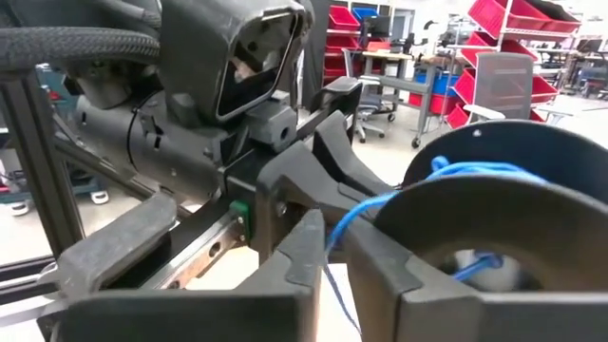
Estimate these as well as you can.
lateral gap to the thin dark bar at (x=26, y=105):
34 cm left
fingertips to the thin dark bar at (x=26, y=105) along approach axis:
26 cm
